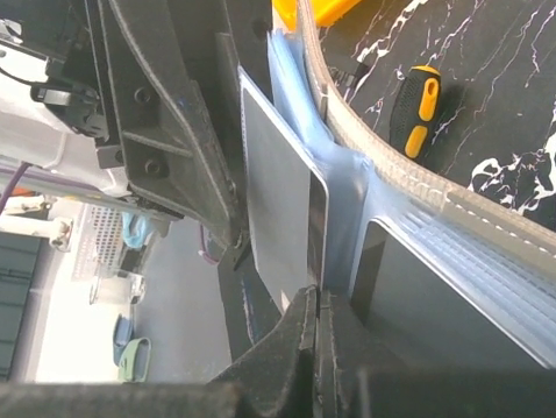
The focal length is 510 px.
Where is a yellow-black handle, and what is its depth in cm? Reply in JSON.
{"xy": [417, 103], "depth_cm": 33.8}
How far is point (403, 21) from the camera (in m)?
0.419
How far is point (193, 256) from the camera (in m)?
0.791
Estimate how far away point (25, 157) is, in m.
0.492
